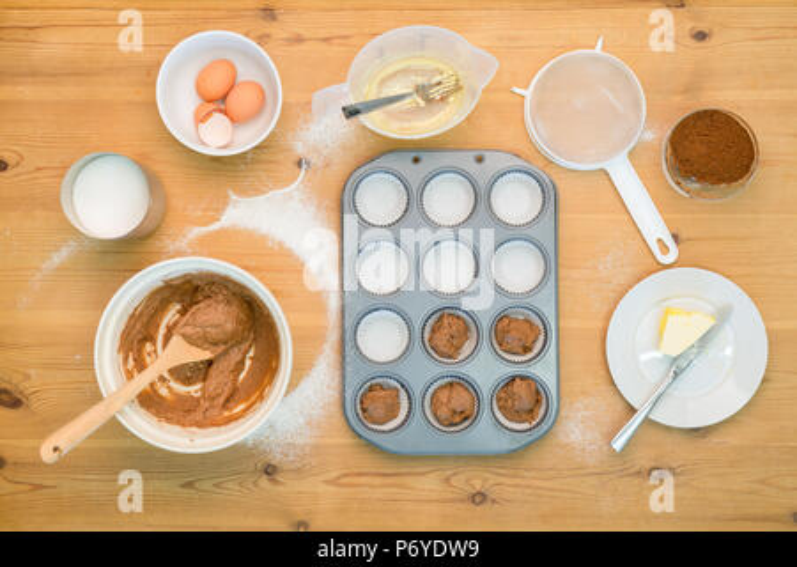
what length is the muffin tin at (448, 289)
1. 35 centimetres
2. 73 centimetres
1
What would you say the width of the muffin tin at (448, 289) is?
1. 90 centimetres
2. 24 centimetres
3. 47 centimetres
2
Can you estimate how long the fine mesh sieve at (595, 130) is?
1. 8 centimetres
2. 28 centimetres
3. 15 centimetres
2
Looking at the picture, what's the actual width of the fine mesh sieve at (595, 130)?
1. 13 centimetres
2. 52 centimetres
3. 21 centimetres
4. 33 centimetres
1
